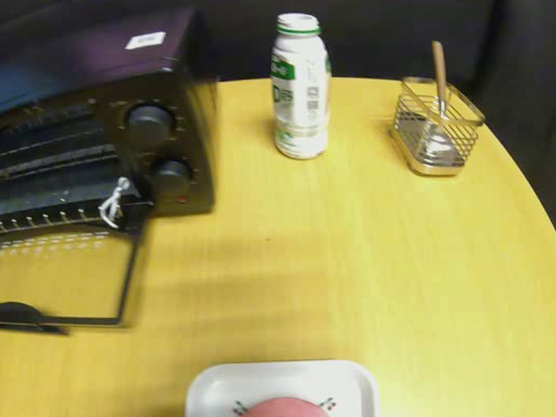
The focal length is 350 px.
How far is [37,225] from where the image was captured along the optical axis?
320 mm

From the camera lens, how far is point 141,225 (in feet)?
1.051

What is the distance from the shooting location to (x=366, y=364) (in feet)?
0.860

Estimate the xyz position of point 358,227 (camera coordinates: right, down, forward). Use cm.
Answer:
(8.2, 1.9, 35.5)

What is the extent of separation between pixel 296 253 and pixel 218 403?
0.570 ft

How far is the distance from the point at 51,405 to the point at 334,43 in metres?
0.801

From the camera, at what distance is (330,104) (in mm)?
522

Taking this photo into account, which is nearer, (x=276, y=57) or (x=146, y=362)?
(x=146, y=362)

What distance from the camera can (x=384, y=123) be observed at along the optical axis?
483mm

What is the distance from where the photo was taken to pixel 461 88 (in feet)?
2.458

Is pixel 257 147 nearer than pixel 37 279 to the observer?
No

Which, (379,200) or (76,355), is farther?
(379,200)

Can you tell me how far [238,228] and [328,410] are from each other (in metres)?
0.217

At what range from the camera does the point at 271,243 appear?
34.5 cm

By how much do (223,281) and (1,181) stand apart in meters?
0.368

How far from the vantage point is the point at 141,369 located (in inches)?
10.24

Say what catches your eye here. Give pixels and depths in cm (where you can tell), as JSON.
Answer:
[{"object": "wire basket", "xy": [437, 127]}, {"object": "white bottle", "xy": [301, 87], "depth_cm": 34.4}, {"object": "black toaster oven", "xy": [79, 125]}]

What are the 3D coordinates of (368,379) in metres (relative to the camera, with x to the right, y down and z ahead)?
(0.079, 0.151, 0.245)
